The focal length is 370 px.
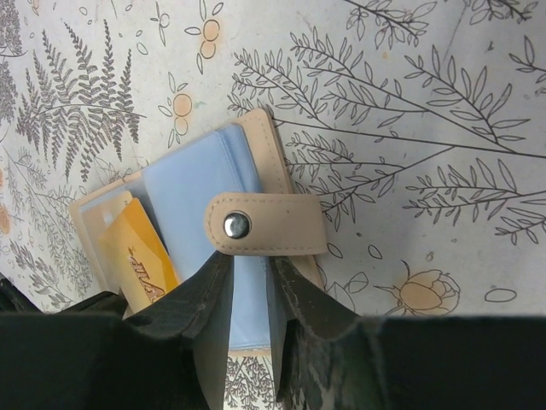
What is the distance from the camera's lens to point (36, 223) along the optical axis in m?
0.285

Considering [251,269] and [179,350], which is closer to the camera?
[179,350]

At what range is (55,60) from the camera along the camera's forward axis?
23.4 centimetres

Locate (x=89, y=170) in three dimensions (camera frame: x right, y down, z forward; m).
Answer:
(-0.119, -0.022, 0.231)

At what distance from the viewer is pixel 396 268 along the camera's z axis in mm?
132

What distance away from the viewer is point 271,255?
129 mm

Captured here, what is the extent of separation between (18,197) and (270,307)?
0.264m

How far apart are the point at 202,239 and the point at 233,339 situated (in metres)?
0.047

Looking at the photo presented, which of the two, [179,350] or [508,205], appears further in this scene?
[508,205]

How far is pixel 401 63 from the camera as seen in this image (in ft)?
0.399

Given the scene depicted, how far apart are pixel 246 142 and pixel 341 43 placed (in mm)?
53

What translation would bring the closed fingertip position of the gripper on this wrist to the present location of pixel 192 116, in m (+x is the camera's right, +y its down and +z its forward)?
(-0.029, -0.062, 0.026)

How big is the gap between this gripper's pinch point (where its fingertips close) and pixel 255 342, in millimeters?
42

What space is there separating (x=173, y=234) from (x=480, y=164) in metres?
0.128

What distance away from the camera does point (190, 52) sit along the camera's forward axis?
0.556 ft

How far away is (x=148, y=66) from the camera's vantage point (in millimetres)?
186

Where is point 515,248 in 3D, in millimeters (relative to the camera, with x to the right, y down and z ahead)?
(71, 13, 112)

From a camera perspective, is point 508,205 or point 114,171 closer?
point 508,205

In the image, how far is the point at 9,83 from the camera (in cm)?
27.6

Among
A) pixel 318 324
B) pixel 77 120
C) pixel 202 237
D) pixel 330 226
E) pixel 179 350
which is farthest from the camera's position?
pixel 77 120

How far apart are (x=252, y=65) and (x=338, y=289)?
9.7 centimetres

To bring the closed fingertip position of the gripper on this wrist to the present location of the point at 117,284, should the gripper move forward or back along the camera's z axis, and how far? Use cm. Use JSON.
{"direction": "forward", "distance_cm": 7.0}

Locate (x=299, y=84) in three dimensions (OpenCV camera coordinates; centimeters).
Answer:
(1.0, -4.6, 14.2)

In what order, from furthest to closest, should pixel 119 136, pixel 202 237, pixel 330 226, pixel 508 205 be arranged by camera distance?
pixel 119 136
pixel 202 237
pixel 330 226
pixel 508 205

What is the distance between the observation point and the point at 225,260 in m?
0.125

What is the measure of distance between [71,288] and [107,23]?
187 millimetres

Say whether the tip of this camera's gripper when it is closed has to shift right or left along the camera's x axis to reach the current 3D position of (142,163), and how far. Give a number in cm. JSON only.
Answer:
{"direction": "left", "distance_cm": 6.3}
